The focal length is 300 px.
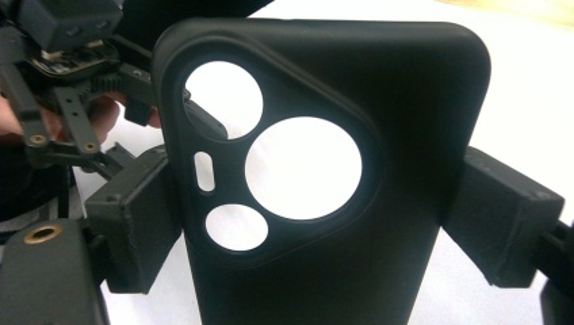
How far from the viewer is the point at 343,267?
0.094 metres

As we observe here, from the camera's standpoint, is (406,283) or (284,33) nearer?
(284,33)

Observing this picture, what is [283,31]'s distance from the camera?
0.067 m

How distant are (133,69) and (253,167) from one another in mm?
136

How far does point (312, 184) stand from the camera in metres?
0.263

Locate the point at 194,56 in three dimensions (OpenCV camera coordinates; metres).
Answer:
(-0.022, -0.025, 0.069)

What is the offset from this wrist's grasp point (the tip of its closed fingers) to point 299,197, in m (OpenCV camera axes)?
(0.003, 0.024, 0.146)

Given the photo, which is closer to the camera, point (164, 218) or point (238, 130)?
point (164, 218)

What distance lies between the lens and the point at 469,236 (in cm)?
7.7

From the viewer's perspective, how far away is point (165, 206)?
7.9cm

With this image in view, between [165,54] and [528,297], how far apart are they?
0.228 meters

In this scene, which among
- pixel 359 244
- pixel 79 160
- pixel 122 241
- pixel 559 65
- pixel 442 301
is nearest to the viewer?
pixel 122 241

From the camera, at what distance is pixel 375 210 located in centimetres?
8.5

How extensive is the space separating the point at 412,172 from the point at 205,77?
39.1 cm

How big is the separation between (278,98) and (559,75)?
0.318 m

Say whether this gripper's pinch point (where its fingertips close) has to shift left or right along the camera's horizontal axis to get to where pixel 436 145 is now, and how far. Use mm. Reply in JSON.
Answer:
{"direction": "right", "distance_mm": 30}

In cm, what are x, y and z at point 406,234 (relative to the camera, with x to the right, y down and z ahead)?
(3.6, 2.2, 8.9)

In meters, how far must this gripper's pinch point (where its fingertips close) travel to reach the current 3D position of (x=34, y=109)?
0.150

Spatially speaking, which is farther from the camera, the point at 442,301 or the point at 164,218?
the point at 442,301

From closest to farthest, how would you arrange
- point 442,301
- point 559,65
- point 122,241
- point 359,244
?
point 122,241
point 359,244
point 442,301
point 559,65

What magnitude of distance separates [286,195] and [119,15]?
179 millimetres

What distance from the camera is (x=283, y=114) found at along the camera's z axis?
2.97 inches

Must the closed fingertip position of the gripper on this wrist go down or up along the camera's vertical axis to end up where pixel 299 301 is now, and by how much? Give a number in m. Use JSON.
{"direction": "down", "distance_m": 0.042}

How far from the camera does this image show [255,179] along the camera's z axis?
28.4 cm

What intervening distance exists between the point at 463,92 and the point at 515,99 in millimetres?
252

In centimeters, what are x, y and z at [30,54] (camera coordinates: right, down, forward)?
(-14.4, -6.0, 16.4)

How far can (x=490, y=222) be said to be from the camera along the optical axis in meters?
0.069
